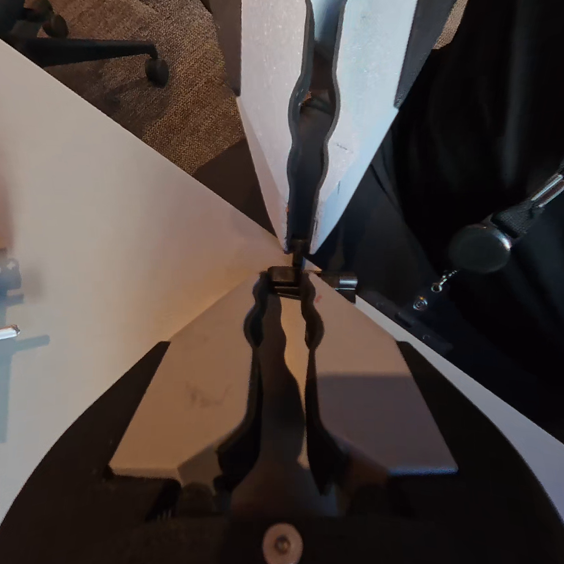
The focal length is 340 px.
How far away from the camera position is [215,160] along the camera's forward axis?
196 mm

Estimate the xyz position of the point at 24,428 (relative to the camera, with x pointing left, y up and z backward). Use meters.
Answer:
(0.109, -0.062, -0.141)

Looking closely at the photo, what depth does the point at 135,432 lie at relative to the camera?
0.07 metres

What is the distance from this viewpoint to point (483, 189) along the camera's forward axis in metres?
0.18

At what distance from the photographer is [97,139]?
0.19 m

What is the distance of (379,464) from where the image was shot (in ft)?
0.20

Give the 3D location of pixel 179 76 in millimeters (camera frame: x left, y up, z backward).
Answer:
(323, 646, -1148)

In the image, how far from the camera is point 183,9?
1.24 m

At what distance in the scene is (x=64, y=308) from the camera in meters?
0.16

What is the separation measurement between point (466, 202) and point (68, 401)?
8.69 inches

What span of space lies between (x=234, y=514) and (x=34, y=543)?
93mm

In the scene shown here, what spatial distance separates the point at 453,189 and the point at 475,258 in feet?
0.14

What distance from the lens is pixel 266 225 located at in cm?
17.5

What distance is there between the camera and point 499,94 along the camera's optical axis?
16.3cm

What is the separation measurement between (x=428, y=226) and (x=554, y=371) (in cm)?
11.5

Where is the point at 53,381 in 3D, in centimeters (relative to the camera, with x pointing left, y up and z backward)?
(10.0, -4.4, -14.7)
